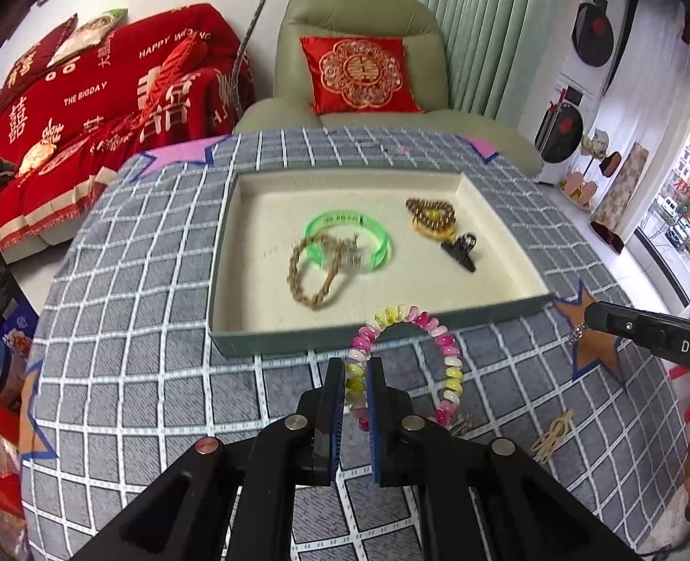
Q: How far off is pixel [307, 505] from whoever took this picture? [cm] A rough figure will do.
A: 13
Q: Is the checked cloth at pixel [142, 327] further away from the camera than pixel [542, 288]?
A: No
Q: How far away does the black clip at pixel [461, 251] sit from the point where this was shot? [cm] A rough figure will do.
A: 27
